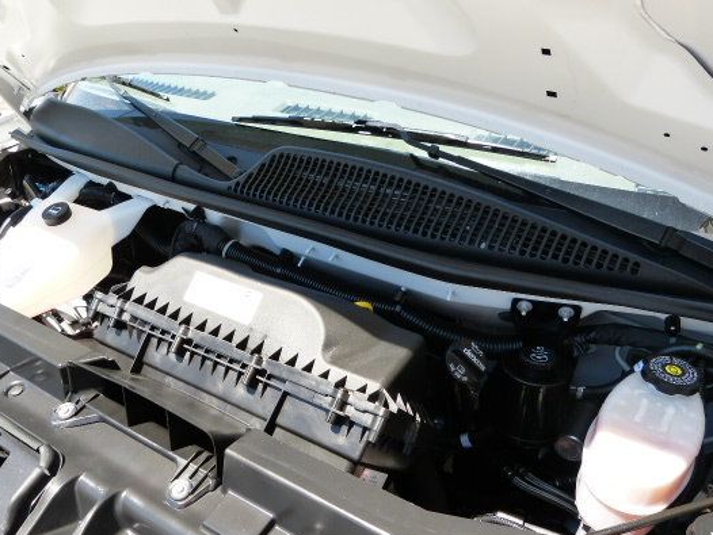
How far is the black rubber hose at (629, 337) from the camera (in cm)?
65.7
